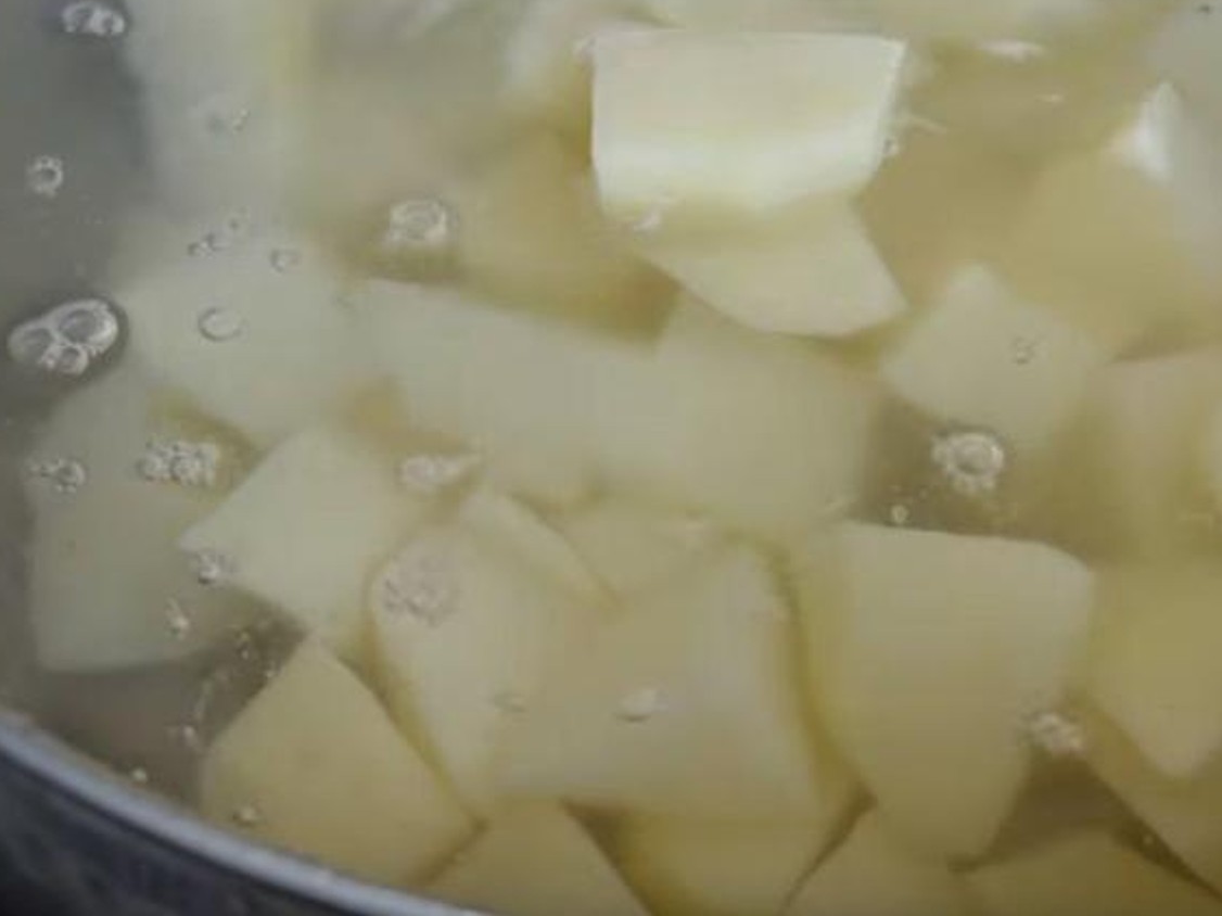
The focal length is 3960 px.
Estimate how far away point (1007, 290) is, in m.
0.46
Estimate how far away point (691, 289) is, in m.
0.45
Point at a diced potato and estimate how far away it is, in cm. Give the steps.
Location: (680, 709)
Edges: (506, 761), (793, 677)
Apparent span = sqrt((793 - 506)^2 + (761 - 677)^2) = 299 px
True span ≈ 3.1 cm
Distance from the camera = focal length * true span / apparent span = 3960 * 3.1 / 299 = 41.1 cm
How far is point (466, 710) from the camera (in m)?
0.41
